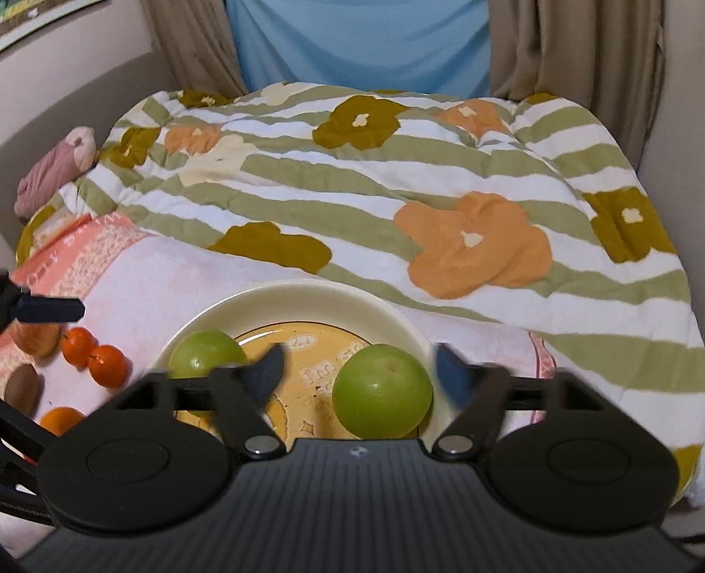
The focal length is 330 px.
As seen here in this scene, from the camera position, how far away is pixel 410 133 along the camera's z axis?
67.6 cm

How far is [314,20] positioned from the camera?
1.065m

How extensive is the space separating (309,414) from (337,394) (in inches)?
1.41

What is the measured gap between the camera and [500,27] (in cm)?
73.6

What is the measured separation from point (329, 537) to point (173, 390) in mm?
61

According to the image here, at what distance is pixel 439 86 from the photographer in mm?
1131

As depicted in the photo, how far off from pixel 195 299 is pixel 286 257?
11.30 inches

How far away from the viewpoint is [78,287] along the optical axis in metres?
0.301

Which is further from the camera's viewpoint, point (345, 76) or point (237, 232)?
point (345, 76)

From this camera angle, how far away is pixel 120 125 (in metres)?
0.975

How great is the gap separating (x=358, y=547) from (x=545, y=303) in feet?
1.570

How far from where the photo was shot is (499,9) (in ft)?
2.254

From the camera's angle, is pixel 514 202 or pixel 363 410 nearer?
pixel 363 410

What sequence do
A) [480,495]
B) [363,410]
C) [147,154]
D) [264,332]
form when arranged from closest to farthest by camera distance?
[480,495]
[363,410]
[264,332]
[147,154]

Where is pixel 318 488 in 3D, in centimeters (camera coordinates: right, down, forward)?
(-0.6, 3.6, 4.6)

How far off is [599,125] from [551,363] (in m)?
0.779

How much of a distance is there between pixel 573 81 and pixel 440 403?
105.8cm

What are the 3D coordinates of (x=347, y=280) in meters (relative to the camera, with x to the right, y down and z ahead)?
(-0.014, 0.011, 0.494)

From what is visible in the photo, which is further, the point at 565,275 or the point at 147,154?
the point at 147,154

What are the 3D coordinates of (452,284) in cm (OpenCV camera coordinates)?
(14.1, 1.7, 47.5)

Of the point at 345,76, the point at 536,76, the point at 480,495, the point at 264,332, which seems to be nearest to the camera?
the point at 480,495

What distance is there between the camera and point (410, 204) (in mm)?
592

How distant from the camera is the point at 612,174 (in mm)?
566
